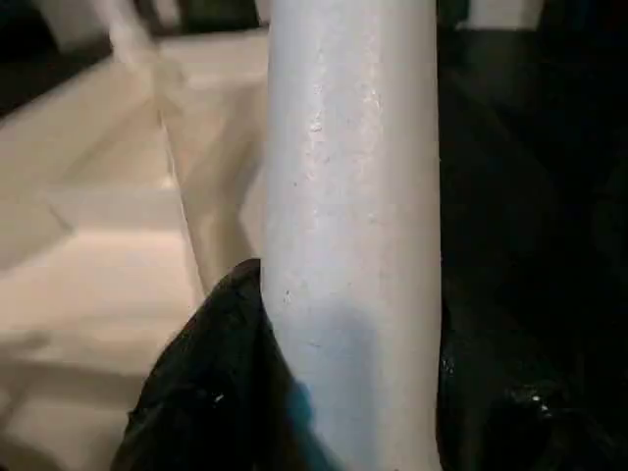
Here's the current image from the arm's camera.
Operator: Check whether the distance from the camera to the spot at (392, 331) is below 0.03 m. Reply YES or NO.
Robot: NO
Operator: Checking: how far is the spot at (356, 150) from my camera right now, in m? Just the number.
Robot: 0.076
Operator: Compute the depth of the spot at (398, 400) in camera coordinates. I need it in m. Just the number.
Robot: 0.074
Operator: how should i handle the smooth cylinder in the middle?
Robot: grip it evenly from both sides and keep it upright so it doesn't slip or twist.
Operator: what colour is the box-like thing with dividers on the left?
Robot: white or cream
Operator: How far from the camera would you say the tube seen at (353, 195) is, in m? Just the number.
Robot: 0.076
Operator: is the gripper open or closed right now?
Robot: it looks partly closed, with its fingers on either side of the upright cylinder.
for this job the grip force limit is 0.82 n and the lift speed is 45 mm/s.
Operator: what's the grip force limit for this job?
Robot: the grip force limit is 0.82 n.
